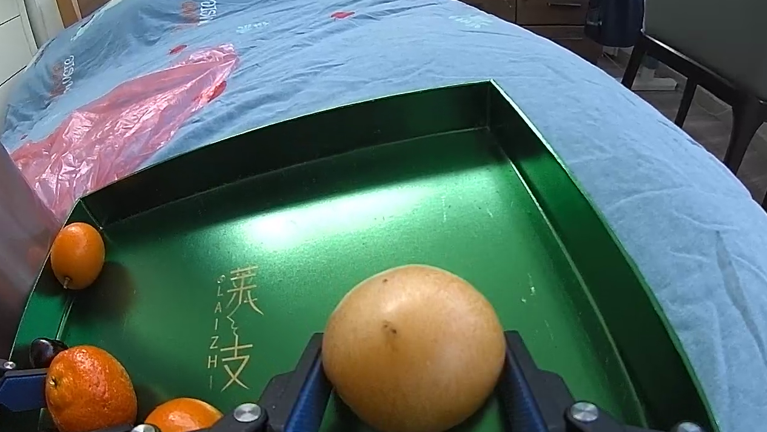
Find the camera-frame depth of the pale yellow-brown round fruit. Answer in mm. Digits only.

86

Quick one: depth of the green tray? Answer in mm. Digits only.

207

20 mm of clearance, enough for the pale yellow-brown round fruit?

no

